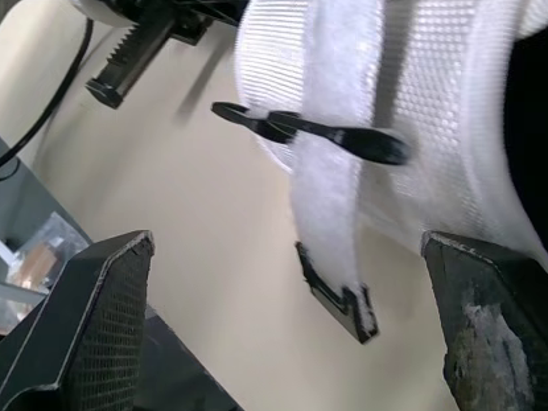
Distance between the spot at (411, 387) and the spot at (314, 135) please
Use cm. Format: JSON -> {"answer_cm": 7.6}
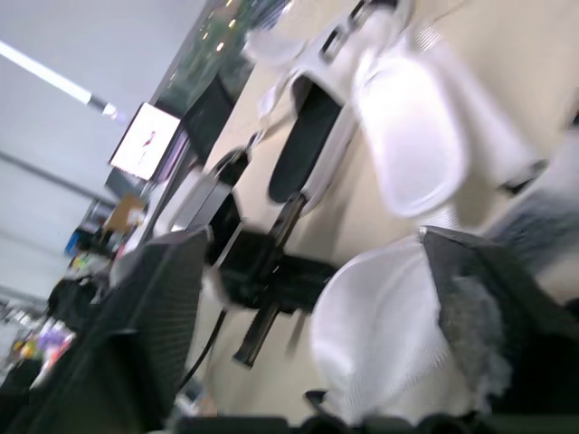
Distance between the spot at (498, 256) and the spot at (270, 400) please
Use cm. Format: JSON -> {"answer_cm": 24.1}
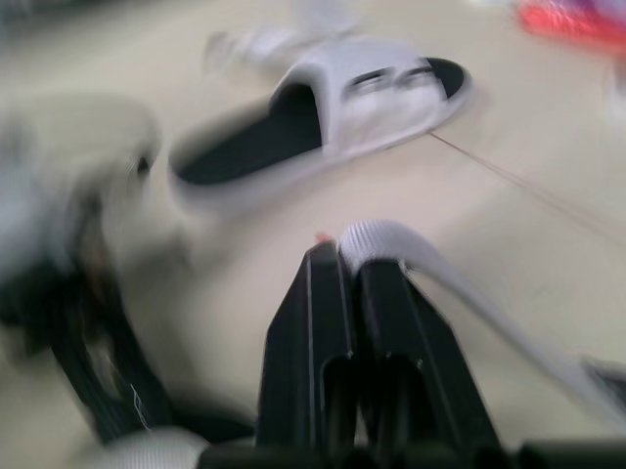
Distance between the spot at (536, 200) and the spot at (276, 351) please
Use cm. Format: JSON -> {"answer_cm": 26.5}
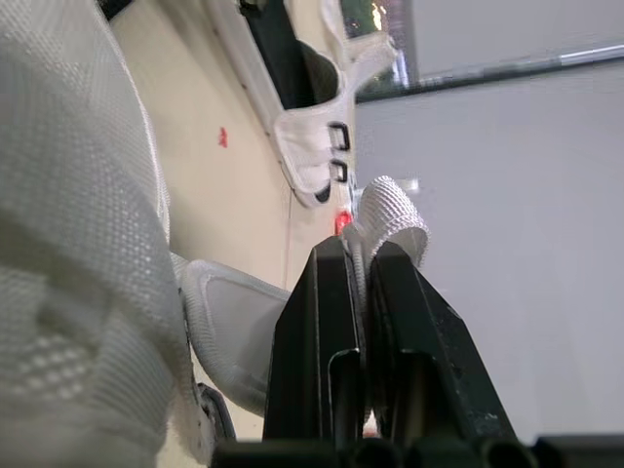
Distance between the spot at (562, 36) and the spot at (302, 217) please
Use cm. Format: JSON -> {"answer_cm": 93.6}
